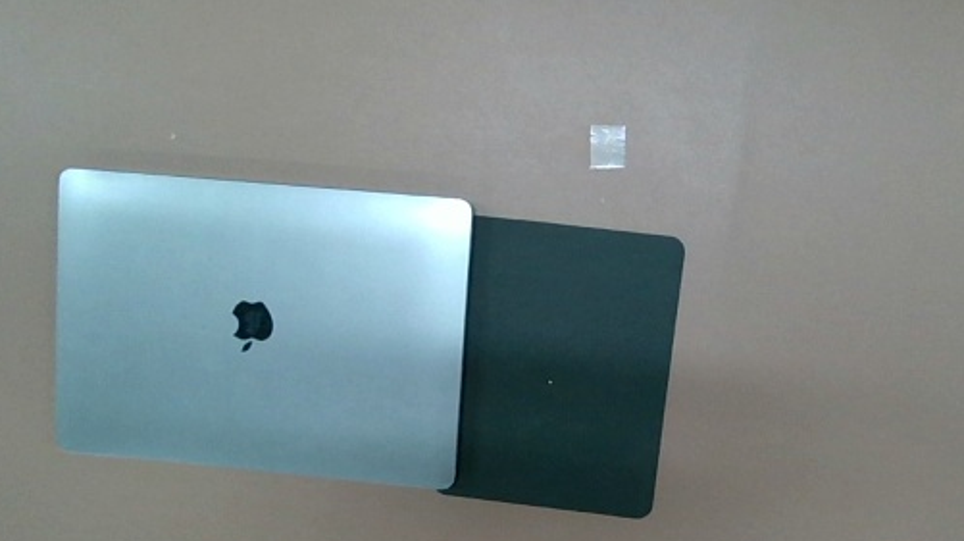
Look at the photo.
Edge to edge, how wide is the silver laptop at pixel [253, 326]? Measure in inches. The span of the silver laptop at pixel [253, 326] from edge to edge is 8.2 in.
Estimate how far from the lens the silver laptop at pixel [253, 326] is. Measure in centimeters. Relative to the camera, the silver laptop at pixel [253, 326] sits at a depth of 53.8 cm.
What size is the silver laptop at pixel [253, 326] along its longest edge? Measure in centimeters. At full length, the silver laptop at pixel [253, 326] measures close to 30.1 cm.
